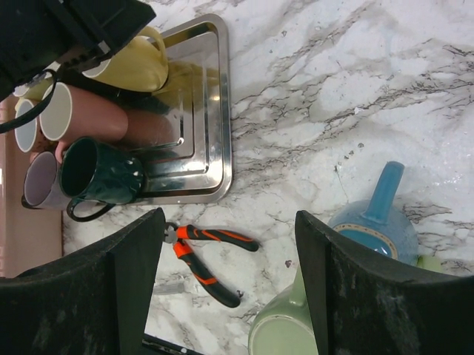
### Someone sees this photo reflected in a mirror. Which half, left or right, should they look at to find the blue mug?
Left.

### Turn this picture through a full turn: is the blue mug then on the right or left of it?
Right.

